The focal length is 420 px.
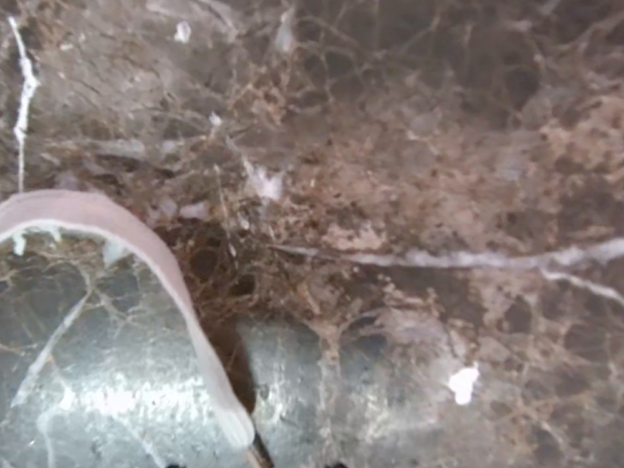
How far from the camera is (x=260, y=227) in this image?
109 mm

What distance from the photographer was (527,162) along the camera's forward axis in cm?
11.1

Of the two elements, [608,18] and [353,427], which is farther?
[353,427]

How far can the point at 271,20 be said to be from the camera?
0.098 meters

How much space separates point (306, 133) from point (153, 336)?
67 mm

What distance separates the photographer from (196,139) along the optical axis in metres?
0.103

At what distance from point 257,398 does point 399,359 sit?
42 millimetres

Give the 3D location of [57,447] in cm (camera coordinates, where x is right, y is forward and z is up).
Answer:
(-8.0, 12.0, -6.3)

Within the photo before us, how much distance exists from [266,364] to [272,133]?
0.197ft

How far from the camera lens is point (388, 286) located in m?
0.116

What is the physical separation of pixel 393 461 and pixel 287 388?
0.039m

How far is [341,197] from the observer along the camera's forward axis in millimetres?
109

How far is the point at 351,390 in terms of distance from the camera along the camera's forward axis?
0.401ft

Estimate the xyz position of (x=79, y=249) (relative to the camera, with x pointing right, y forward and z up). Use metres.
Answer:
(-0.064, 0.106, -0.004)

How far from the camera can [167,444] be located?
0.122m

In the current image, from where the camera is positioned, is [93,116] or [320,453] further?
[320,453]

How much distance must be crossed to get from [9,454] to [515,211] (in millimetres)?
163

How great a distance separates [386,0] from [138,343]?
104 millimetres

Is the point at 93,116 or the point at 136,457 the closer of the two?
the point at 93,116

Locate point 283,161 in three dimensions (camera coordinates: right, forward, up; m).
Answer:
(-0.008, 0.106, 0.017)

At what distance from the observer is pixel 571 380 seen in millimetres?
126
